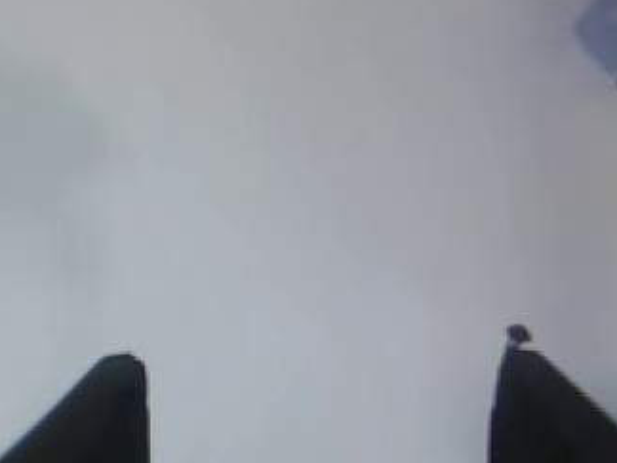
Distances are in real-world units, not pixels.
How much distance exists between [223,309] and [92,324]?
0.054 meters

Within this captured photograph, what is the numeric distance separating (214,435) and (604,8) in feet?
0.822

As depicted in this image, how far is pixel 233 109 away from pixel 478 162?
4.28 inches

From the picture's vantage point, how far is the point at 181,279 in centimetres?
39.3

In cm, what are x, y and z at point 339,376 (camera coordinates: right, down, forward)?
(1.3, 6.0, 39.7)

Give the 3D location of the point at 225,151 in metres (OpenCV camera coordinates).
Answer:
(-0.035, -0.034, 0.397)

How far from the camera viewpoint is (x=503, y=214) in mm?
406

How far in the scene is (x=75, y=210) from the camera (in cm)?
39.1

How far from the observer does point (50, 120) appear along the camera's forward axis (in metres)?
0.392

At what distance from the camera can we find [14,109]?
390 millimetres

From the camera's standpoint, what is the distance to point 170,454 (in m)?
0.390

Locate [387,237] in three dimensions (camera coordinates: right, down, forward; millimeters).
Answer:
(34, 2, 401)

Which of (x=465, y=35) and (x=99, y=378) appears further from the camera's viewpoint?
(x=465, y=35)

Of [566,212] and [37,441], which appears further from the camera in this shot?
[566,212]

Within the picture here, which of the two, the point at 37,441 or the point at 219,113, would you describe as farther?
the point at 219,113

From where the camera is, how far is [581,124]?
410 mm

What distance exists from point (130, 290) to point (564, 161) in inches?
7.66

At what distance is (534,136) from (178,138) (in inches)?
6.08

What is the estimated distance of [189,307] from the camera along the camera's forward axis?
39.3 cm

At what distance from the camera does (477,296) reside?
403 millimetres

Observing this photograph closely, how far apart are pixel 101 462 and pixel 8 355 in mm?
305
